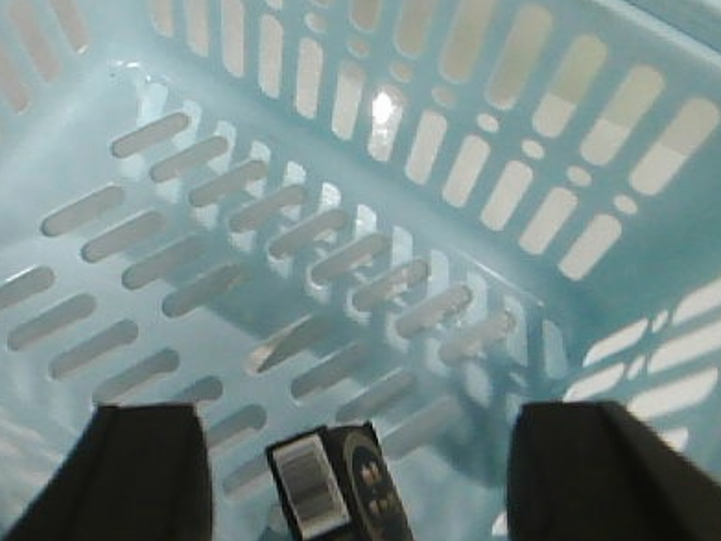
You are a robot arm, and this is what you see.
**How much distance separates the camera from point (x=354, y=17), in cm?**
32.6 centimeters

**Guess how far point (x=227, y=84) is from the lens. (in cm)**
41.4 centimeters

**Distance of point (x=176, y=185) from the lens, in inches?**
16.0 inches

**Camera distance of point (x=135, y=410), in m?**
0.110 meters

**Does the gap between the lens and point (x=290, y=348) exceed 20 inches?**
no

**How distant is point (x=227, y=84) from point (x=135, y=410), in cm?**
32.3 centimeters

